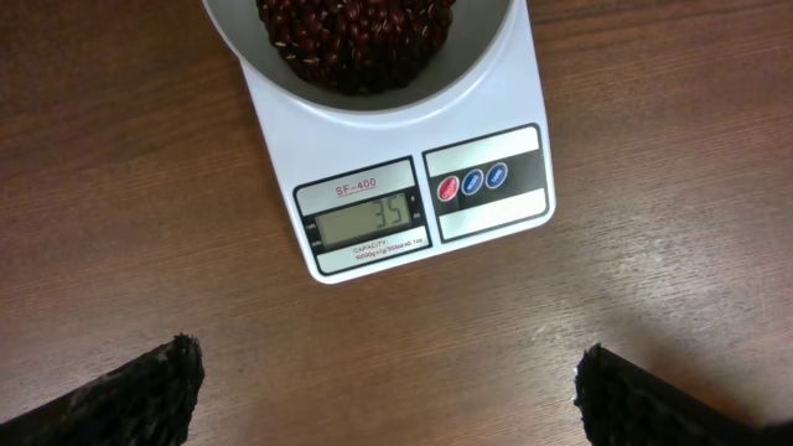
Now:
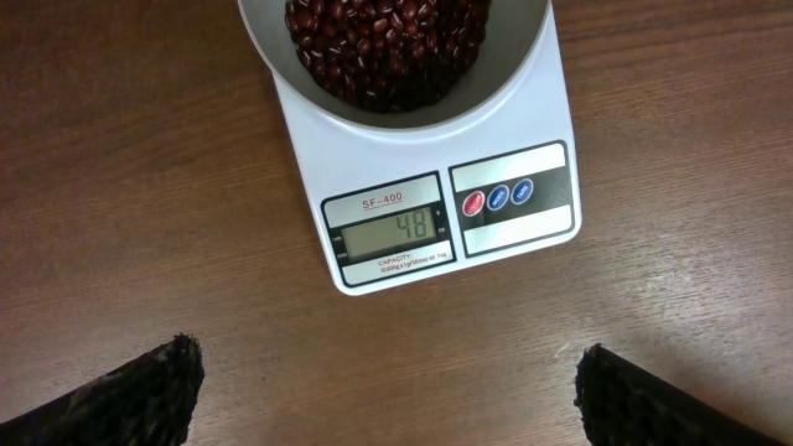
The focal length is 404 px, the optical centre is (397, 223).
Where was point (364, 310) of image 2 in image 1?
[341, 298]
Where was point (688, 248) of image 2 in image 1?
[659, 229]
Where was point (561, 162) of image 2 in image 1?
[535, 146]
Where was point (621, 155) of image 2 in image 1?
[594, 138]
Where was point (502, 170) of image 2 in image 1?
[476, 154]
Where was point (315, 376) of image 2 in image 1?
[293, 365]
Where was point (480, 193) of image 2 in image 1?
[454, 178]
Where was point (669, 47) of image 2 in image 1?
[640, 30]
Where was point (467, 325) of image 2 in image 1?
[445, 310]
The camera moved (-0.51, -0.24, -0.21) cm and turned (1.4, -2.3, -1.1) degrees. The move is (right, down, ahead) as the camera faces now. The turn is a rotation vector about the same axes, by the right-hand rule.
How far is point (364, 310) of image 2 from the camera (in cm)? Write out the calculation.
Same point in image 1: (341, 298)
Lens distortion: small
Corrected for the turn = (341, 298) rotated by (-1.4, 2.3, 1.1) degrees = (356, 307)
Shift in x = 356 - 364 = -8 px, too small to triangulate
Depth ≈ 25.7 cm
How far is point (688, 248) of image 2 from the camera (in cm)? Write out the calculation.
Same point in image 1: (659, 229)
Lens distortion: small
Corrected for the turn = (659, 229) rotated by (-1.4, 2.3, 1.1) degrees = (683, 245)
Shift in x = 683 - 688 = -5 px, too small to triangulate
Depth ≈ 26.3 cm
